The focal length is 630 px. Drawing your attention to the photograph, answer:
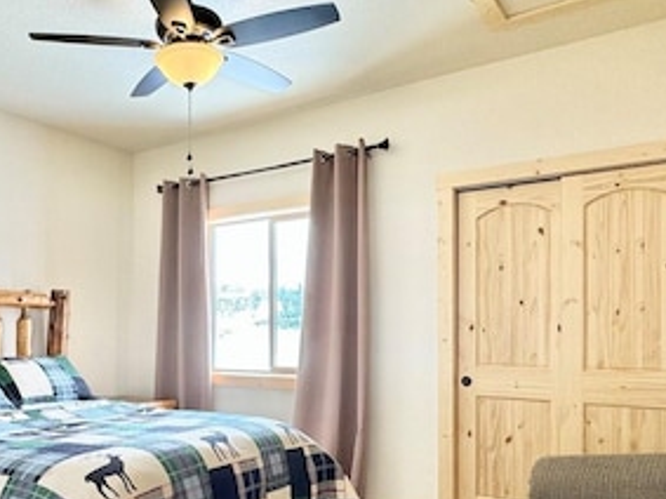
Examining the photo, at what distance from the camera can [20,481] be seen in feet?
6.33

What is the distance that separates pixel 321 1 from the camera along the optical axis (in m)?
2.99

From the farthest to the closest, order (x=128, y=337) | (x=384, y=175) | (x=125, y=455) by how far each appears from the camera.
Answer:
(x=128, y=337)
(x=384, y=175)
(x=125, y=455)

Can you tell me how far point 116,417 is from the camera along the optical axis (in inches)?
121

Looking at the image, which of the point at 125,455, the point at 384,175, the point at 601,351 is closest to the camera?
the point at 125,455

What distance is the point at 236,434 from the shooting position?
2660mm

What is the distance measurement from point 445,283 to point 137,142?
260 centimetres

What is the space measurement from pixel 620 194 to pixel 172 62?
232 centimetres

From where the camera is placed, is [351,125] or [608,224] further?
[351,125]

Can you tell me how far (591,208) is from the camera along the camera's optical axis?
3.51 meters

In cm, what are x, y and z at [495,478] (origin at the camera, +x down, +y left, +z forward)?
(129, -87, 352)

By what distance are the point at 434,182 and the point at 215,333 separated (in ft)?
6.23

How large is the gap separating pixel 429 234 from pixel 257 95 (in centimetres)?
135

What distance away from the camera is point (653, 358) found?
10.7 feet

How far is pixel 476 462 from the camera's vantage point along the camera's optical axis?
3.57 meters

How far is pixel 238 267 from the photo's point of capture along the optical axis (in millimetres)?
4593

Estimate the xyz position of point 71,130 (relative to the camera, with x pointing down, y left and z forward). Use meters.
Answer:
(-0.85, 1.91, 4.44)

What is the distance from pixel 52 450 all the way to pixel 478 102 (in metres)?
2.91

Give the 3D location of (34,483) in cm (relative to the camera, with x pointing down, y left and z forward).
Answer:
(79, 102, 191)

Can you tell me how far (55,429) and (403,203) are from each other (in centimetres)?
237

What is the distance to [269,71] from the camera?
2930 millimetres

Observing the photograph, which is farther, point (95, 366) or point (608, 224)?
point (95, 366)

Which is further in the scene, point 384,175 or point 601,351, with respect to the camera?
point 384,175
